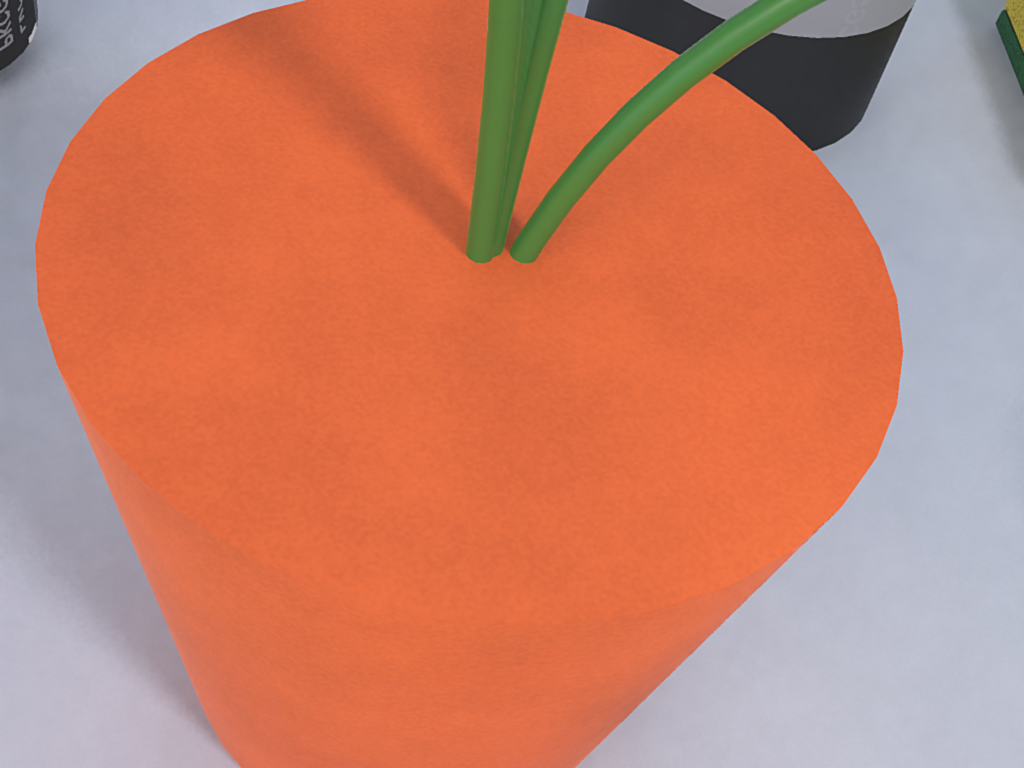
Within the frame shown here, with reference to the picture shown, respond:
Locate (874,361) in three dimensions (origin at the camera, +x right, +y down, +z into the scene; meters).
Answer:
(0.049, -0.003, 0.187)

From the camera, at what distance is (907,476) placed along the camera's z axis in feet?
1.036

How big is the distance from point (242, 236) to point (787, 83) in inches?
8.64

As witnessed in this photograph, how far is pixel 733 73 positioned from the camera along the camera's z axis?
0.362 meters

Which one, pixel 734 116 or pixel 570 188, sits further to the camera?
pixel 734 116

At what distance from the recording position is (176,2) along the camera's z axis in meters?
0.384

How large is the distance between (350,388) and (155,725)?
0.360ft

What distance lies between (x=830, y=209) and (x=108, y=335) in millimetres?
106

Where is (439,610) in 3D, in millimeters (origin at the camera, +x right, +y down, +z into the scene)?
(-8, 25, 151)

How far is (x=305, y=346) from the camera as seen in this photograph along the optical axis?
0.172 m

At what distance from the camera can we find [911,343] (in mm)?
344

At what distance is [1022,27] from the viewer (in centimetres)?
42.6

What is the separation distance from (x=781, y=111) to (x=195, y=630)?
24.0cm

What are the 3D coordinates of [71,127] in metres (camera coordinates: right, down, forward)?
(-0.110, -0.064, 0.345)

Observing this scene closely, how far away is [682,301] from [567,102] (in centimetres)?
4.3

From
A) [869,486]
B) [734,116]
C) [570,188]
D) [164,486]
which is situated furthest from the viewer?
[869,486]

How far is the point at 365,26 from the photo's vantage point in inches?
8.51

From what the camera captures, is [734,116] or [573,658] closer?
[573,658]

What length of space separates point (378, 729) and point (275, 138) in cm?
8.4

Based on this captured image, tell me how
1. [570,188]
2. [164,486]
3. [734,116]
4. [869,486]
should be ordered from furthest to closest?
[869,486] > [734,116] > [570,188] > [164,486]

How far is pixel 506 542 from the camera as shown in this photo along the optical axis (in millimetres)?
158

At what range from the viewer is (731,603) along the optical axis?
0.173 metres
